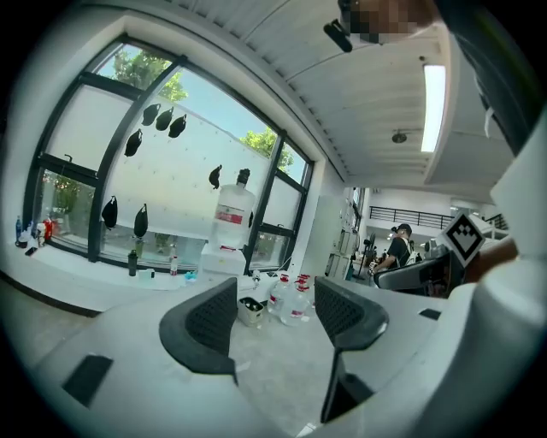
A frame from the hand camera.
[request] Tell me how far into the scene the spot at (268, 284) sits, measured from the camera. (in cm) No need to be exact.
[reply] 161 cm.
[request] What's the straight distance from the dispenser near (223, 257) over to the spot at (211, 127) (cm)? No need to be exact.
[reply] 135 cm.
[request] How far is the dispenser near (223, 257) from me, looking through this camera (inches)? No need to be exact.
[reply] 30 in.
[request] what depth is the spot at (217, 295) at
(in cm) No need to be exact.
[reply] 7 cm.
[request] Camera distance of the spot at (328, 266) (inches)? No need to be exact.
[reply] 77 in.
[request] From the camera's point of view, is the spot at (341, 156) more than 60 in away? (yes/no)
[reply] Yes.
